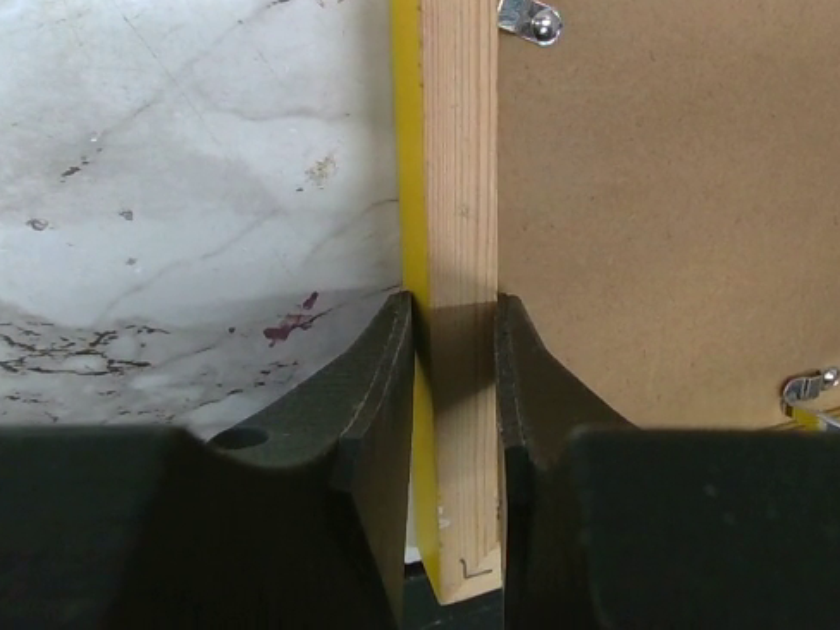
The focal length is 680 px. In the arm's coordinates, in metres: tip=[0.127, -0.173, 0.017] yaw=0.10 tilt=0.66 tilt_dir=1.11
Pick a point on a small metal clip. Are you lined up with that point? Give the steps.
Small metal clip: pixel (525, 18)
Going straight down, the gripper lands at: (457, 310)
Error right in the image ≈ 0.017 m
Error up in the image ≈ 0.062 m
Image right, in the arm's axes = (cos(yaw), sin(yaw)) = (cos(0.10), sin(0.10)) = (0.995, 0.100)
Image up, in the arm's axes = (-sin(yaw), cos(yaw)) = (-0.100, 0.995)
Move = error right × image right + error up × image up = 0.017 × (0.995, 0.100) + 0.062 × (-0.100, 0.995) = (0.011, 0.063) m
Goal = tip + move = (0.127, -0.173) + (0.011, 0.063) = (0.138, -0.110) m
Distance to move = √(0.011² + 0.063²) = 0.064 m
Lined up (within 0.02 m)? 0.064 ≥ 0.02, so no
